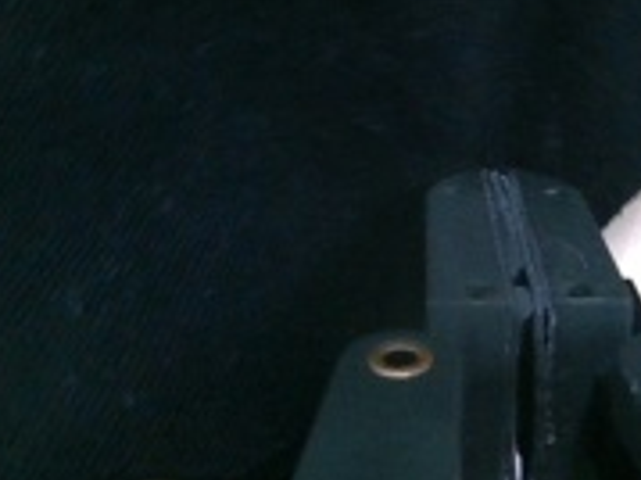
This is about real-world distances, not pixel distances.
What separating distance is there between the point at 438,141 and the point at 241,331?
3.6 cm

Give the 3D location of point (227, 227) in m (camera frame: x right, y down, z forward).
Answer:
(-0.011, -0.002, 0.095)

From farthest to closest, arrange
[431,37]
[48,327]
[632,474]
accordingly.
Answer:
[431,37] > [48,327] > [632,474]

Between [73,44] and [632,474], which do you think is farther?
[73,44]

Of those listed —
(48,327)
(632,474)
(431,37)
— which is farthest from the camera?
(431,37)

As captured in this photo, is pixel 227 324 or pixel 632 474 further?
pixel 227 324

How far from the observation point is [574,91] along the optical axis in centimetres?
11.0

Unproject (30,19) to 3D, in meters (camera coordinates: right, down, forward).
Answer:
(-0.041, -0.032, 0.115)

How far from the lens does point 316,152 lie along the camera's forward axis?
0.100 meters

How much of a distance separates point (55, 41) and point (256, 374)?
0.162 feet

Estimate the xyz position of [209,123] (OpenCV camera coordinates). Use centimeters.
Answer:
(-1.4, -1.5, 9.9)

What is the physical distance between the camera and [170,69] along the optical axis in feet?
0.331

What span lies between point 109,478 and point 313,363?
0.077ft

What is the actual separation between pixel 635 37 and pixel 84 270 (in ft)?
0.300

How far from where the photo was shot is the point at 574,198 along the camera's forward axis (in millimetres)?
91

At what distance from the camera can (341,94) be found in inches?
4.06

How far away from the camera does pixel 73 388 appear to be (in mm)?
85

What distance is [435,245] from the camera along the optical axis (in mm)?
84

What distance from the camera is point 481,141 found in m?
0.104

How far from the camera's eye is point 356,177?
9.9 cm

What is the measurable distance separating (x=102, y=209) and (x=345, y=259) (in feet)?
0.094
